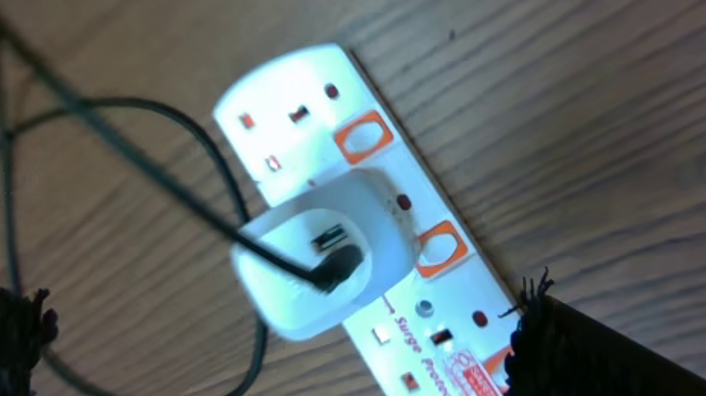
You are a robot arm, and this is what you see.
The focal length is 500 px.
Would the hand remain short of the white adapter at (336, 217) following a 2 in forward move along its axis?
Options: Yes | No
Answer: Yes
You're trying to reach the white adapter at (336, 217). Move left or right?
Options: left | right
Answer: right
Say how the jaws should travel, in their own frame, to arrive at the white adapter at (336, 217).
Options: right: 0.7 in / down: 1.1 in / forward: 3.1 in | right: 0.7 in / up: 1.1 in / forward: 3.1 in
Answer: right: 0.7 in / down: 1.1 in / forward: 3.1 in
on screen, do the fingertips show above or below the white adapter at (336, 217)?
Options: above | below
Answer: below
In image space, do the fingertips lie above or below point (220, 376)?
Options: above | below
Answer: above
